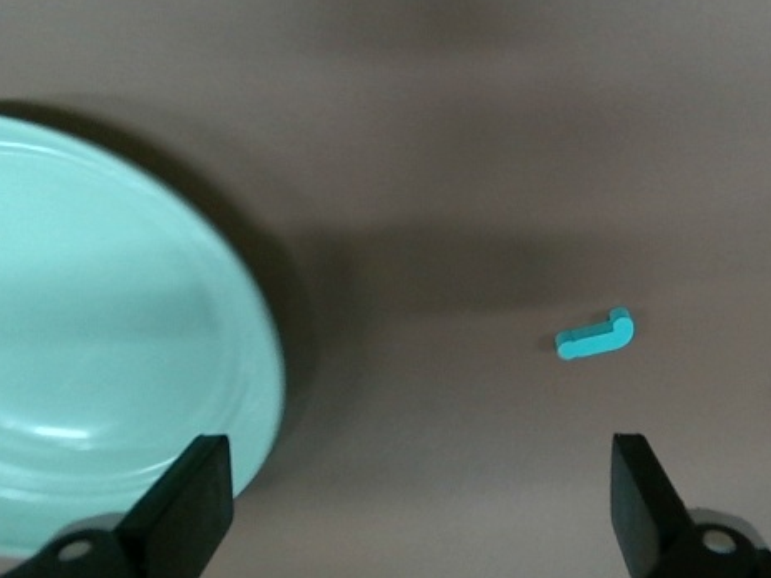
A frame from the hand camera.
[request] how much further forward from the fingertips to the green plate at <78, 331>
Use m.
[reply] 0.089 metres
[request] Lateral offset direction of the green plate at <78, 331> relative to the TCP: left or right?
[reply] left
